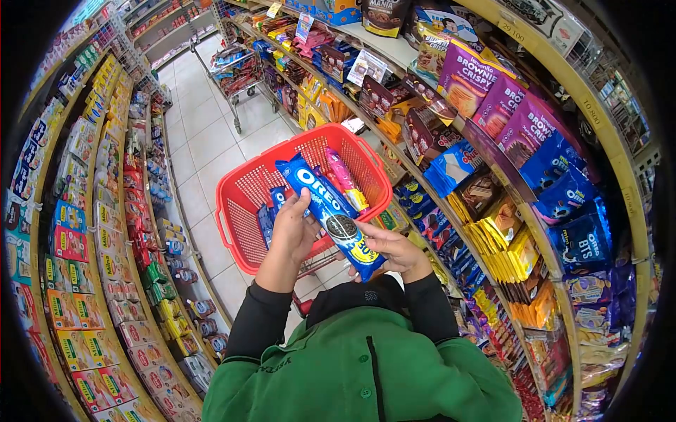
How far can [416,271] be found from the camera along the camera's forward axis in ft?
1.09

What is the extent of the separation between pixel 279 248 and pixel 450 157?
0.46 metres

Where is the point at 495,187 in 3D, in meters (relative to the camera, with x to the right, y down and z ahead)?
(0.437, -0.072, 0.482)

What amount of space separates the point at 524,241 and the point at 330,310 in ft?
1.52

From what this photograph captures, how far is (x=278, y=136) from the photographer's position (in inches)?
52.22

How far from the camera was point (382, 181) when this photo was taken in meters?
0.48

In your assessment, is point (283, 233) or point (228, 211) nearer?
point (283, 233)

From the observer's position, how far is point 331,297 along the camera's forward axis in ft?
1.35

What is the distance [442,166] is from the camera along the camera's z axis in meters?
0.47

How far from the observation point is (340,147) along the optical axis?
1.969ft

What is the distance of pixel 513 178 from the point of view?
0.30 metres

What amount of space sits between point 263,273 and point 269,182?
0.40m

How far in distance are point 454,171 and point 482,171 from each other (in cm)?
10.7

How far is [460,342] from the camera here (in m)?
0.26

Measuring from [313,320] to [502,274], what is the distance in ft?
1.57

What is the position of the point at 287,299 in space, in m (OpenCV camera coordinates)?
(-0.073, 0.123, 0.289)

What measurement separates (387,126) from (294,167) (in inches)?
14.54

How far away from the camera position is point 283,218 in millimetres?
283

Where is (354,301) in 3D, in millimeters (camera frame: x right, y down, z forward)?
(32, 170, 395)
